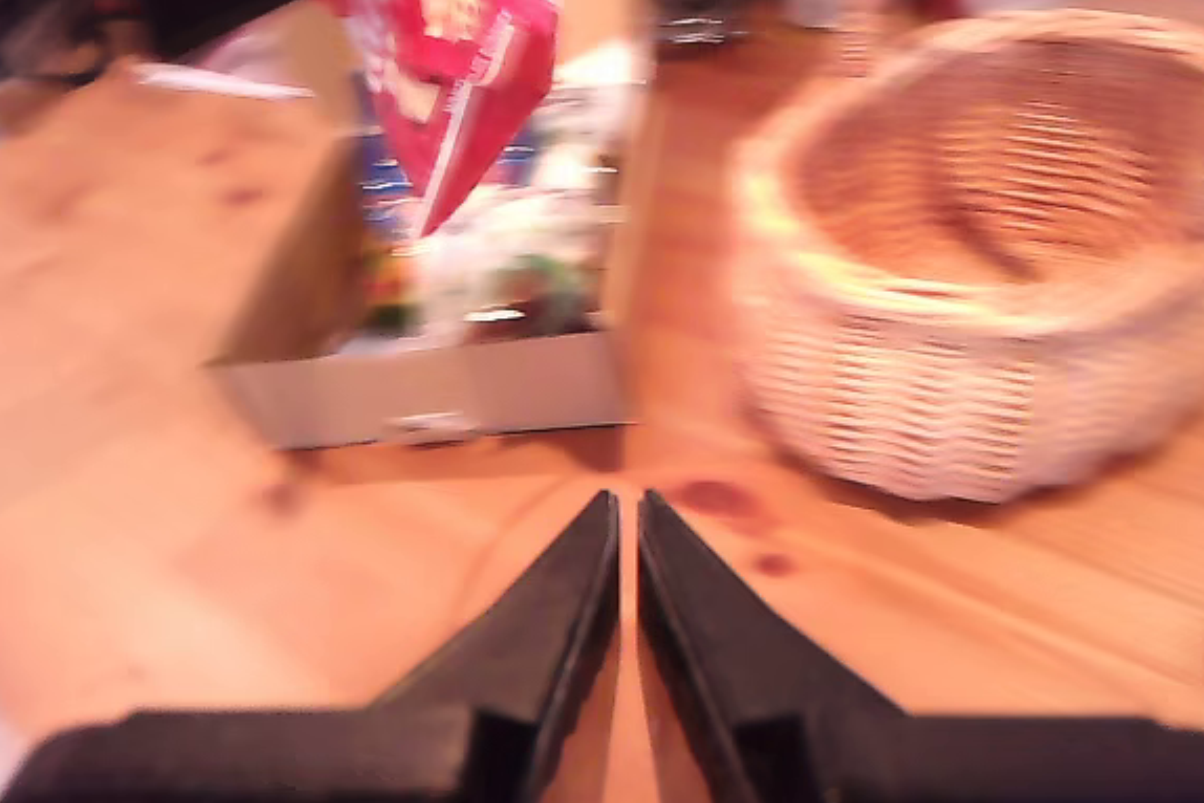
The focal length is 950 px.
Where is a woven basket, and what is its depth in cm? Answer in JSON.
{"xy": [997, 258], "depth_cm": 48.7}
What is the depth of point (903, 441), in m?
0.36
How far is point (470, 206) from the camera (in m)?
0.50
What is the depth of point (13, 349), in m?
0.63
